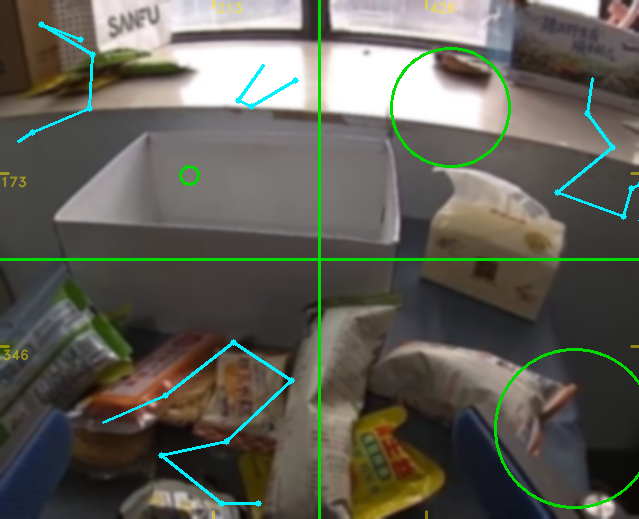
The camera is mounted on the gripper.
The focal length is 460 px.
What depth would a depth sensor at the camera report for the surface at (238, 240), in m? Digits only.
0.357

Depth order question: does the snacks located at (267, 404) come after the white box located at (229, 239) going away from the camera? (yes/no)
no

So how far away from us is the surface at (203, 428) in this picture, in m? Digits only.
0.290

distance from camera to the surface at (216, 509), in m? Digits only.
0.229

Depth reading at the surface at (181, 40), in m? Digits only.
1.044

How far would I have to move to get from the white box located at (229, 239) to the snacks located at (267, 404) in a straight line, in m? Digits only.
0.131

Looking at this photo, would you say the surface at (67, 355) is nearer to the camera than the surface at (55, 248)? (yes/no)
yes

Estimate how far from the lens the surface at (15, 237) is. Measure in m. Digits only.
0.761

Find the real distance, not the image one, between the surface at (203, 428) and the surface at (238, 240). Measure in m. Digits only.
0.146

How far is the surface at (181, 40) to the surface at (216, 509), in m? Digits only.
1.115

